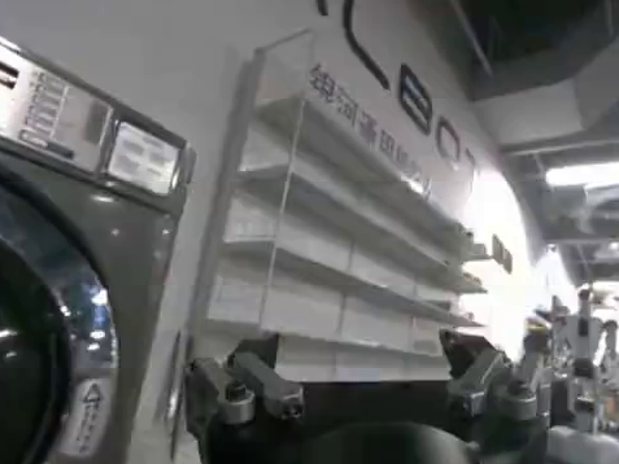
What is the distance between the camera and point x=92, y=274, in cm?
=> Estimated at 62.0 centimetres.
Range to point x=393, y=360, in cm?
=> 301.0 centimetres.
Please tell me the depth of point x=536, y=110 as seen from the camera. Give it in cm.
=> Depth: 453.7 centimetres.
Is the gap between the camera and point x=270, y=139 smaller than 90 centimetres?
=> No
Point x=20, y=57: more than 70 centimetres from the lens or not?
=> No
